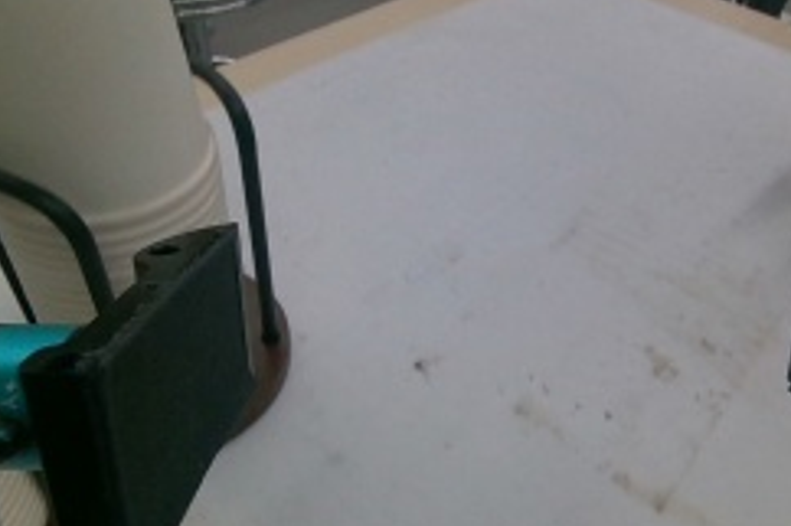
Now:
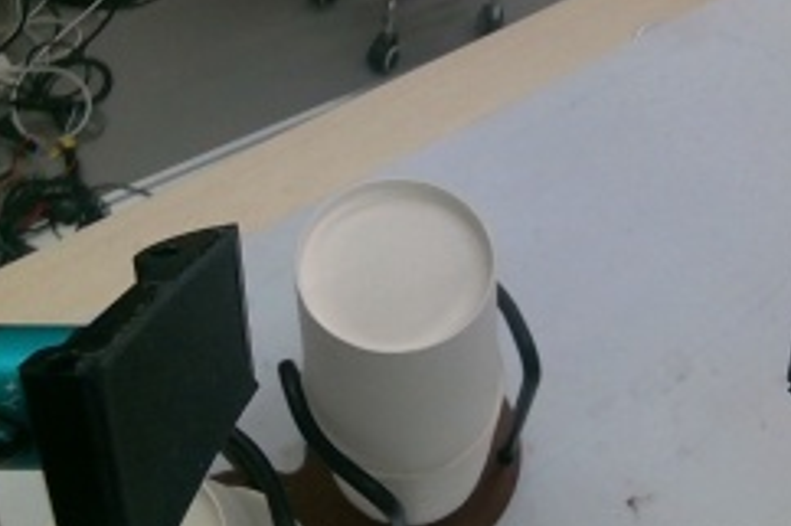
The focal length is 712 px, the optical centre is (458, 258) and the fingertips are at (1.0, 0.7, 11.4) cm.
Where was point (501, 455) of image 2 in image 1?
[265, 338]
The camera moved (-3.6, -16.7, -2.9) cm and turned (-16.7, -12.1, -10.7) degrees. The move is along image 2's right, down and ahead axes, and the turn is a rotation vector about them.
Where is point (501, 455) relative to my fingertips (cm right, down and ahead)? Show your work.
Same point in image 1: (265, 338)
Lens distortion: small
With the camera's turn undone = (265, 338) rotated by (16.7, 12.1, 10.7) degrees = (426, 107)
Disparity in y = 107 - 455 = -348 px
Pixels from centre = 107 - 258 = -151 px
Depth = (focal length * move down - pixels from centre * move ahead) / disparity = (712 * (-16.7) - (-151) * (-2.9)) / (-348) = (-11890.4 - 437.9) / (-348) = -12328.3 / (-348) = 35.4 cm
Right of the camera = (x - centre x) * depth / focal length = (501 - 458) * 35.4 / 712 = 2.1 cm
Down from the camera = (y - centre y) * depth / focal length = (455 - 258) * 35.4 / 712 = 9.8 cm
Offset = (right, down, depth) - fingertips = (2.1, 9.8, 35.4) - (1.0, 0.7, 11.4) = (1.1, 9.1, 24.0) cm
Is that point where the fingertips would close? no
